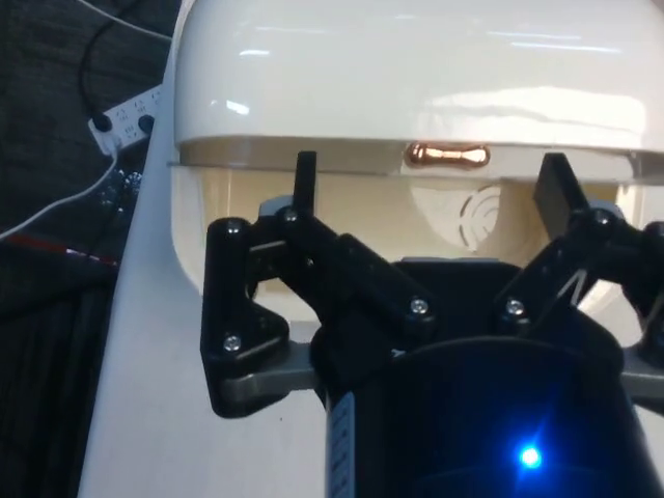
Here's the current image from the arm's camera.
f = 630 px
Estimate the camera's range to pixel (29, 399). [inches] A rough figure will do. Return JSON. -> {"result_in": 52}
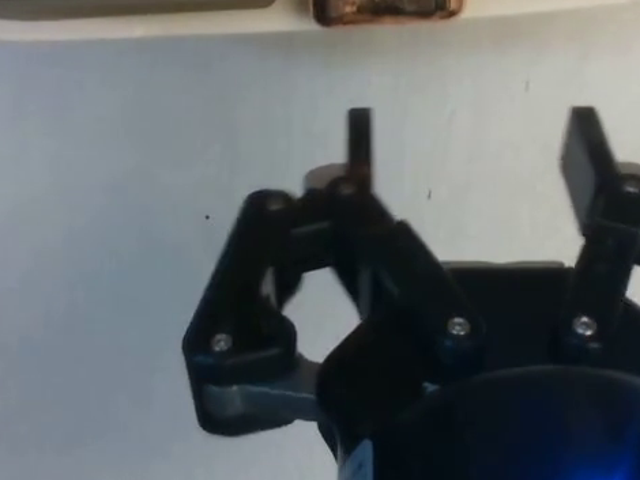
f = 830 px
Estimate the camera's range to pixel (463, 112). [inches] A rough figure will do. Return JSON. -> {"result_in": 16}
